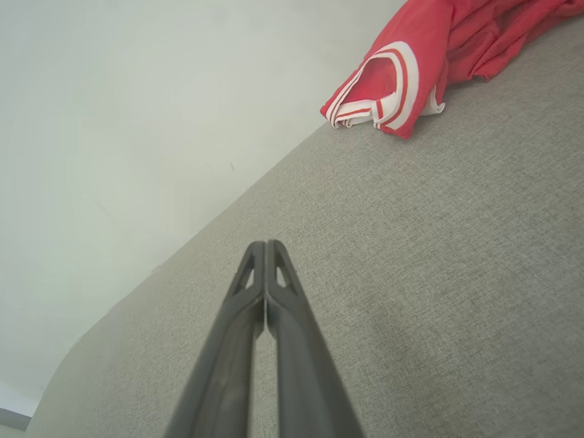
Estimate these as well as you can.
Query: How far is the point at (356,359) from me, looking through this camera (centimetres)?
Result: 16.8
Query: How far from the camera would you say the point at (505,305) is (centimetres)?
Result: 14.3
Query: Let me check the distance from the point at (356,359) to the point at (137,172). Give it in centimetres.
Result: 59.5
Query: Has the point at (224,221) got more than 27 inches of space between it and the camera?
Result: no
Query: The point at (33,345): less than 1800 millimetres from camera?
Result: yes
